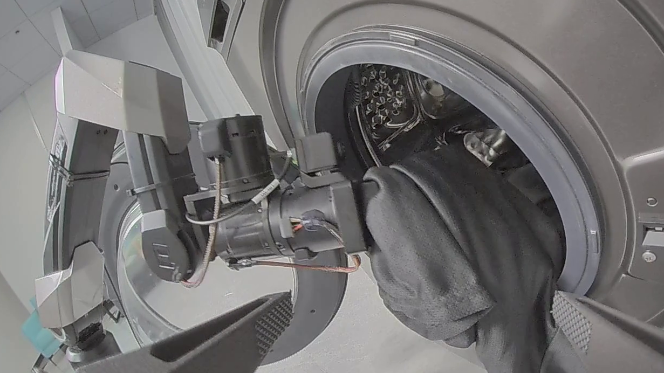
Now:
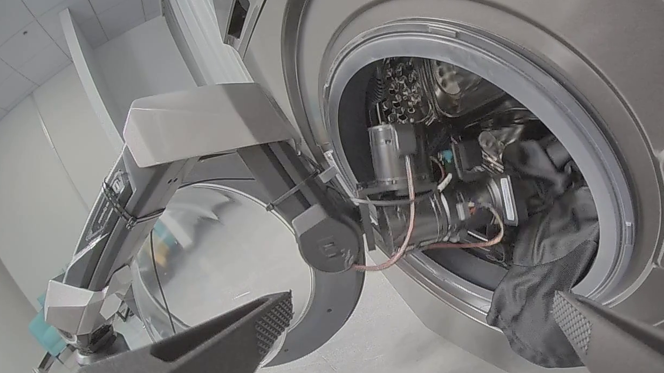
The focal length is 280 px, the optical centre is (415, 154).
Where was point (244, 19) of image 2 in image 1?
[224, 23]
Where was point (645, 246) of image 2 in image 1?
[612, 254]
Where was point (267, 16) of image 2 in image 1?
[245, 21]
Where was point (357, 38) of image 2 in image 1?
[327, 44]
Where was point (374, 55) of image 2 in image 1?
[343, 62]
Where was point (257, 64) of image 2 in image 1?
[244, 67]
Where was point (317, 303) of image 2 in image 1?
[300, 304]
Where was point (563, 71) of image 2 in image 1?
[523, 79]
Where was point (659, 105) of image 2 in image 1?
[621, 114]
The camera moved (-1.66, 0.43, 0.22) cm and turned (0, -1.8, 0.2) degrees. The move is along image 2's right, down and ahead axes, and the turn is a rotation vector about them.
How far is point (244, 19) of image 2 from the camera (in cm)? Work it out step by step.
In image 1: (224, 23)
Lens distortion: too large to triangulate
Estimated depth ~ 30.9 cm
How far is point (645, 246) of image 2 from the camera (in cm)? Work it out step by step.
In image 1: (612, 254)
Lens distortion: too large to triangulate
Estimated depth ~ 14.3 cm
